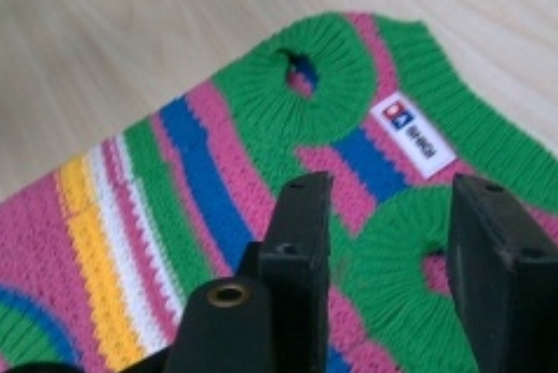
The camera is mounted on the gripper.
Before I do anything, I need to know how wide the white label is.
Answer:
1.5 cm
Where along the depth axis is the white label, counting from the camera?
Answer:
19.8 cm
